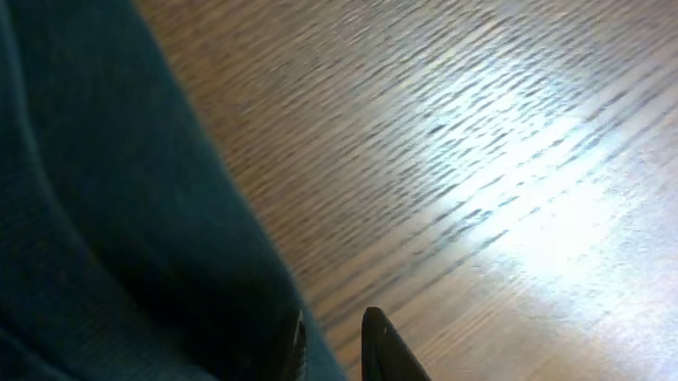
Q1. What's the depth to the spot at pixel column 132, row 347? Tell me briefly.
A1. Along the camera's viewing axis, the spot at pixel column 132, row 347 is 4.7 in out.

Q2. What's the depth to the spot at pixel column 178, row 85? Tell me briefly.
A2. Along the camera's viewing axis, the spot at pixel column 178, row 85 is 4.0 in out.

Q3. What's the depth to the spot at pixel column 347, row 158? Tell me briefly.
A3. Along the camera's viewing axis, the spot at pixel column 347, row 158 is 4.8 in out.

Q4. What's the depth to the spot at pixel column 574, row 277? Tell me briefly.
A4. Along the camera's viewing axis, the spot at pixel column 574, row 277 is 6.8 in out.

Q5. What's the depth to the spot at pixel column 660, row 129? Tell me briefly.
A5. Along the camera's viewing axis, the spot at pixel column 660, row 129 is 6.4 in out.

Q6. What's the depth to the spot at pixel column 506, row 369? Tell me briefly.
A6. Along the camera's viewing axis, the spot at pixel column 506, row 369 is 7.1 in out.

